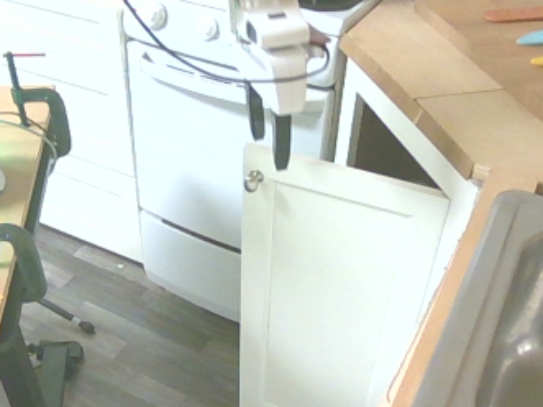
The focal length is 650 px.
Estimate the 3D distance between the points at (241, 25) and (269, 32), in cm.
5.5
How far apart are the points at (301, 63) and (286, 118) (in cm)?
9.1
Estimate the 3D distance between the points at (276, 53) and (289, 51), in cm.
1.6
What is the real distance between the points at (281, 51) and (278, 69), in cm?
2.1
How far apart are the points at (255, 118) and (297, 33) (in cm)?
20.1
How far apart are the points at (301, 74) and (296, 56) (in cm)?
2.2
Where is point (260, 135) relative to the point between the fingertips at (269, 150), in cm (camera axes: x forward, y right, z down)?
3.0, -1.4, -2.4
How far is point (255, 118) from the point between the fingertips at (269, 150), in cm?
5.2
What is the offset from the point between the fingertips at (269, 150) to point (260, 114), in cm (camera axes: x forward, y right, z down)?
1.3, -1.4, -5.3
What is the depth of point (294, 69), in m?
0.755
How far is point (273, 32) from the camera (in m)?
0.737
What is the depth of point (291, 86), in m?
0.761
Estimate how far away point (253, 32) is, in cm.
75.5
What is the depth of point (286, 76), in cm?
75.4
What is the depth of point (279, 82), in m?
0.755
